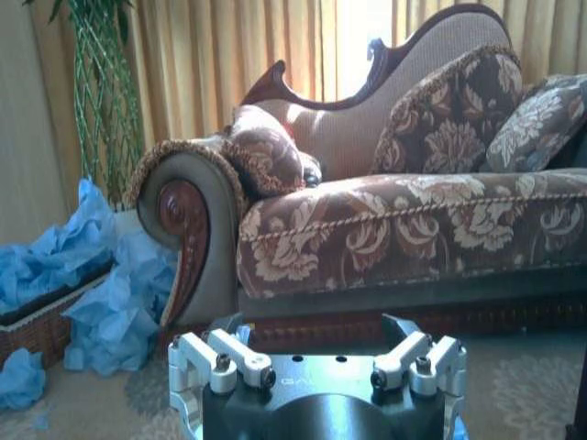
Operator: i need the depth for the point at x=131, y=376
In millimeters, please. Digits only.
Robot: 1083
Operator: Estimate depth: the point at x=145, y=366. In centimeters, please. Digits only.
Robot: 112.4
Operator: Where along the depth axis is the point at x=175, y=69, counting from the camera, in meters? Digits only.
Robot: 2.180
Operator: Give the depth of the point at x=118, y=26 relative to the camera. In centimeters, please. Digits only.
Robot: 174.7
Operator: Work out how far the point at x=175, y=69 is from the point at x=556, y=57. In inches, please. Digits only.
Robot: 126.3
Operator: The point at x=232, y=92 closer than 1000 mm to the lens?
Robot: No
